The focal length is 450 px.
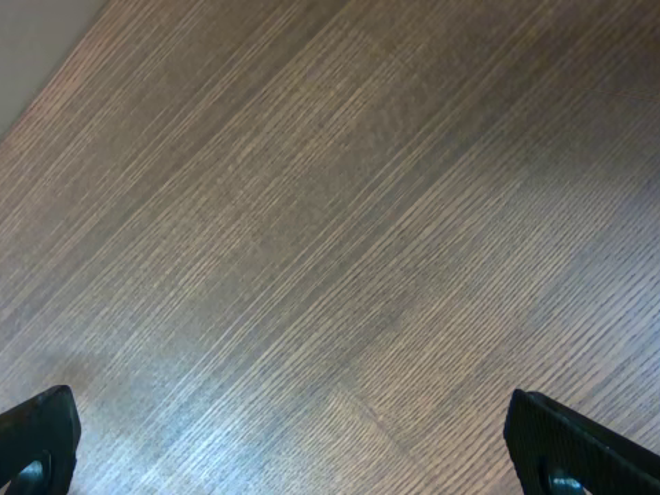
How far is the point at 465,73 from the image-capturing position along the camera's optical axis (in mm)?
274

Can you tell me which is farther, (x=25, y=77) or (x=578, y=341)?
(x=25, y=77)

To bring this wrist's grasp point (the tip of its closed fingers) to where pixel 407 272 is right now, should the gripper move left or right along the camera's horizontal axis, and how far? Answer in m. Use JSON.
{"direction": "right", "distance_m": 0.052}

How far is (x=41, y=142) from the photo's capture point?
11.71 inches

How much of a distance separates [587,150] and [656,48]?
0.228ft

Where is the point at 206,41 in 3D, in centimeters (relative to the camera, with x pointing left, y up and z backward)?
(8.2, 13.7, -29.1)

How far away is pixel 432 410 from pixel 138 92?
10.89 inches

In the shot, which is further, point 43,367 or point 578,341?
point 43,367

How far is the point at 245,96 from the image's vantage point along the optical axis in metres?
0.286

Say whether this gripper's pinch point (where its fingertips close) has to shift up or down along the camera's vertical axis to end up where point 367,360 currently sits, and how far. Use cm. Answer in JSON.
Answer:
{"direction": "down", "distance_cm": 3.3}

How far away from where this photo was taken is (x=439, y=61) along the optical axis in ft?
0.904

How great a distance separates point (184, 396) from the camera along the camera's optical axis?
277 millimetres

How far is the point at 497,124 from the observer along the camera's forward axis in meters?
0.270

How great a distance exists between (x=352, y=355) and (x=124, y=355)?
148 millimetres

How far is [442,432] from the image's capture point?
10.32 inches

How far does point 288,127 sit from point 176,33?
0.103 metres

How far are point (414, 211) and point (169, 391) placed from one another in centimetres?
19.0

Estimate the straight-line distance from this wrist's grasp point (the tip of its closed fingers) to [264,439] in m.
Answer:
0.198

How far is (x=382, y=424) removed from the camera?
265 mm

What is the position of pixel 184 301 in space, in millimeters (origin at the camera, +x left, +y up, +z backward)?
(93, -35, -281)

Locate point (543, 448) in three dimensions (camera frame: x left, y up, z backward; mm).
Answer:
(-40, -37, -85)

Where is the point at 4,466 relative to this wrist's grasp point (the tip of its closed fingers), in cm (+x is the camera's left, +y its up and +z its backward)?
(4.6, -0.1, 2.7)

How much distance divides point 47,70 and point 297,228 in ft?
0.679

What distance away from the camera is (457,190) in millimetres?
270

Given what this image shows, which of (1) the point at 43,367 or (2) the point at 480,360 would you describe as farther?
(1) the point at 43,367
